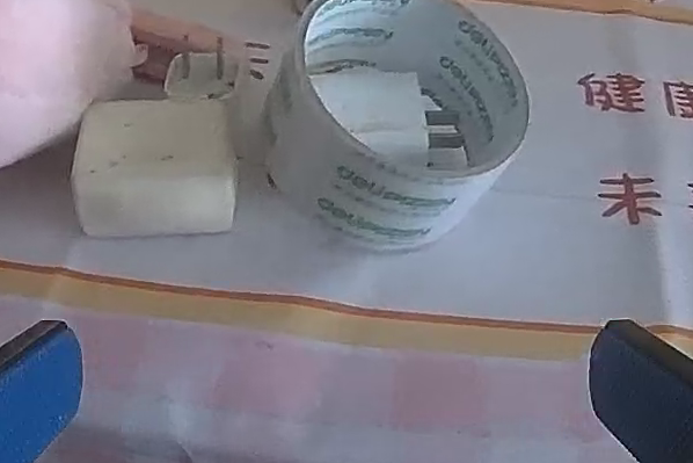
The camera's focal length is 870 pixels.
1. Which way should the gripper drift, left or right, to bump into the white plug adapter?
left
2. Which way should the camera pan to bring the white plug adapter to the middle of the frame: right or left?
left
